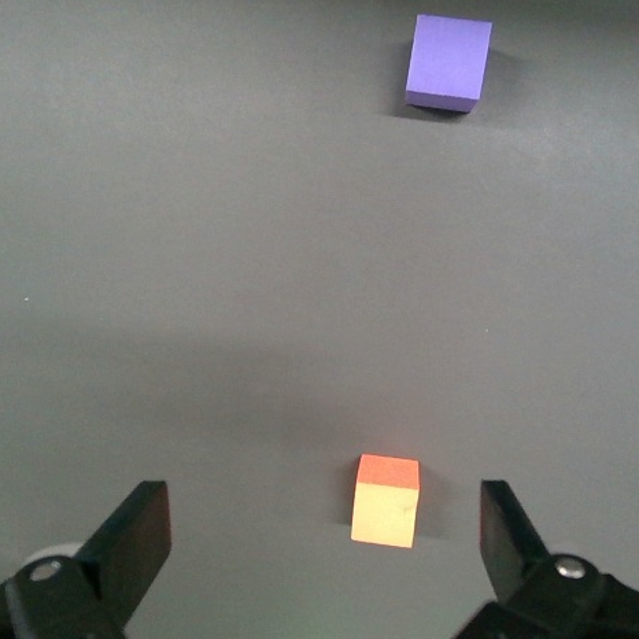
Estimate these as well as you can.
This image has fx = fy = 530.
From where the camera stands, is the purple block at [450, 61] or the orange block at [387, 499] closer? Between the orange block at [387, 499] and the purple block at [450, 61], the nearer to the camera turns out to be the purple block.
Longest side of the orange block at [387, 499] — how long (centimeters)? From one end to the other, the orange block at [387, 499] is roughly 8.6 centimetres.
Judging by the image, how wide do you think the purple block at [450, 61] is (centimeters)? The purple block at [450, 61] has a width of 6.0 centimetres.
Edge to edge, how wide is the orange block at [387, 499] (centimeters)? The estimated width of the orange block at [387, 499] is 6.0 centimetres.
